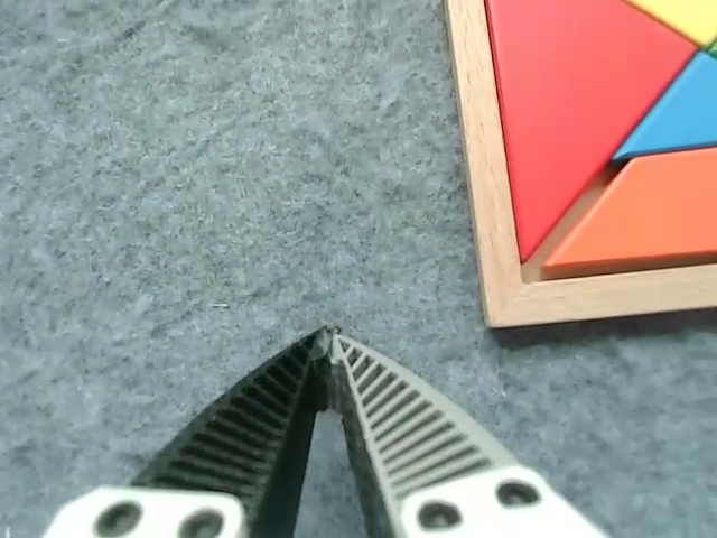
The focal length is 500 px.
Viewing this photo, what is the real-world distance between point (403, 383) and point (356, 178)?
63 millimetres

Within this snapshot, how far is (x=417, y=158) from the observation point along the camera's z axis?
141mm

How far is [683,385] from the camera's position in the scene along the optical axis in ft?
0.409

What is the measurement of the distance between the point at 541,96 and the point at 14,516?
0.617 ft

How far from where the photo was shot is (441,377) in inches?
5.24

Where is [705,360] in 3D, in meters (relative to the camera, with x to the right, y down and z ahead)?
(0.085, 0.023, 0.125)

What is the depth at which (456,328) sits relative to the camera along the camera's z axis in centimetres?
13.4

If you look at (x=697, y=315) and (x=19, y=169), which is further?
(x=19, y=169)

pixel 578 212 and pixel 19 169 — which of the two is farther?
pixel 19 169

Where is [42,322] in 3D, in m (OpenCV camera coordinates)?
(-0.095, 0.016, 0.153)

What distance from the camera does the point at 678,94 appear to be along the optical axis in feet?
0.402

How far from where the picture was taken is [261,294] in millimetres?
143

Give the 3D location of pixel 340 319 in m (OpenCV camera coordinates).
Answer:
(-0.005, 0.014, 0.139)

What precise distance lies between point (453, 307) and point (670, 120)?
0.069 m

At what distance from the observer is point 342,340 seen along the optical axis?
4.92 inches

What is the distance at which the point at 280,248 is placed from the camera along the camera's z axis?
0.472 feet

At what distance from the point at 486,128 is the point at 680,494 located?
10.1cm

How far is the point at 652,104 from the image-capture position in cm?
12.3

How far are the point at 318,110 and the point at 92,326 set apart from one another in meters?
0.092

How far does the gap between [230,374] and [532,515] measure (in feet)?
0.307
